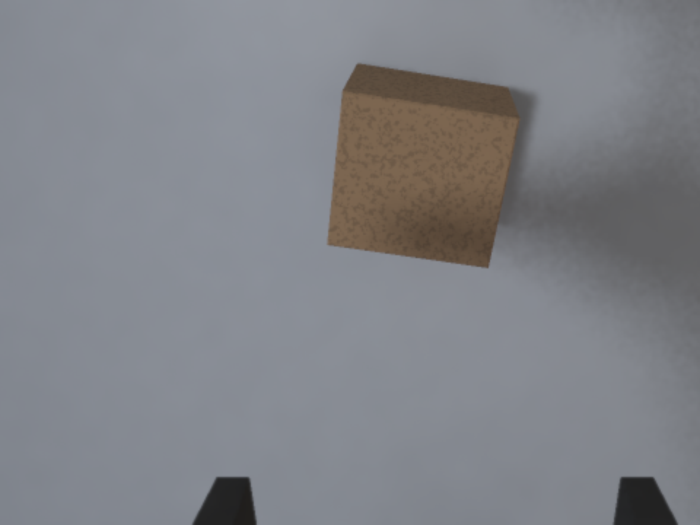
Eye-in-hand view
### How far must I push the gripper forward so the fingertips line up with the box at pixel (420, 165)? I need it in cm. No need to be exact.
16

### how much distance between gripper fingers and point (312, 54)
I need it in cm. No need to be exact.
22

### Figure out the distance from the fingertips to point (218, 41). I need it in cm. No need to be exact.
23

